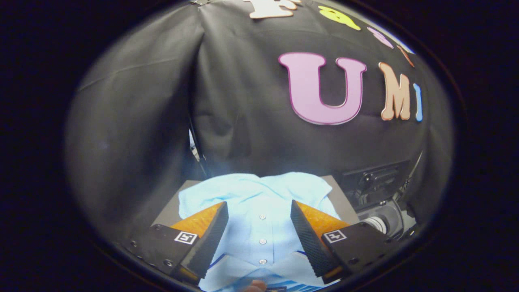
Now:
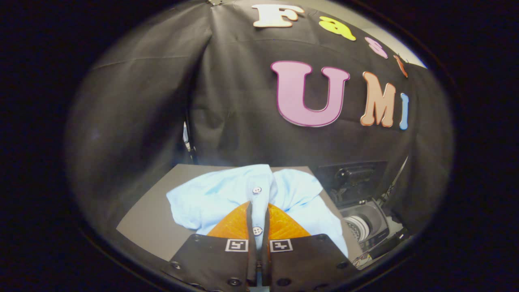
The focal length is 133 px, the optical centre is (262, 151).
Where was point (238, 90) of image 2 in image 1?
[242, 92]
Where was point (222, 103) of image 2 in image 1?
[228, 106]
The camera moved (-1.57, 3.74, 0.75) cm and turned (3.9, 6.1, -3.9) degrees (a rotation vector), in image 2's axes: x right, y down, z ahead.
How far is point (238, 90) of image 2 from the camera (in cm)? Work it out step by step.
Same point in image 1: (242, 92)
Lens distortion: too large to triangulate
Estimated depth ≈ 47.3 cm
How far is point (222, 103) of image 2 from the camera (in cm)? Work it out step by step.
Same point in image 1: (228, 106)
Lens distortion: too large to triangulate
Estimated depth ≈ 49.0 cm
